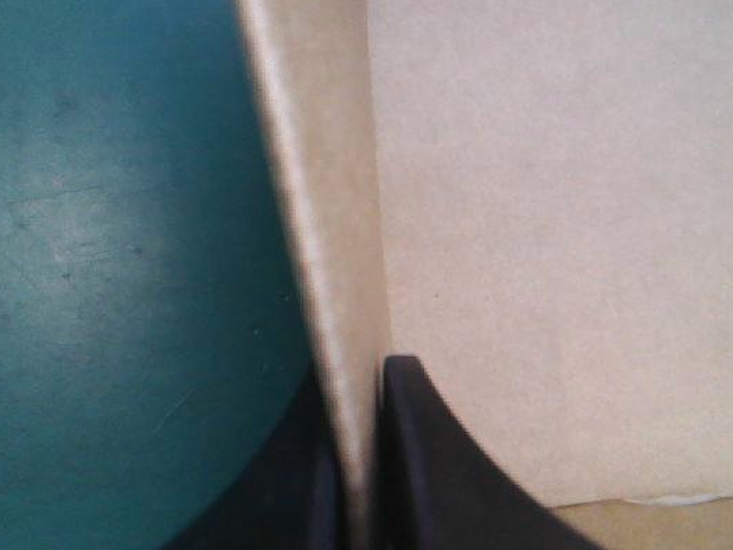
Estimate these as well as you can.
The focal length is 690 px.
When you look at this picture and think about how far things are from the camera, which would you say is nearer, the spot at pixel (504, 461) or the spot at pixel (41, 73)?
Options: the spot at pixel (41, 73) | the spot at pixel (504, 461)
the spot at pixel (41, 73)
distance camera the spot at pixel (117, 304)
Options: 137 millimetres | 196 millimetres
196 millimetres
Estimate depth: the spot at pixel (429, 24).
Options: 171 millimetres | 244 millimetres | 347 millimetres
171 millimetres
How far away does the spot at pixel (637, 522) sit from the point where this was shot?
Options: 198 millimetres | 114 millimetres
198 millimetres
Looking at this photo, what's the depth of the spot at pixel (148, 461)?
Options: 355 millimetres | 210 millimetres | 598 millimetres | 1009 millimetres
210 millimetres
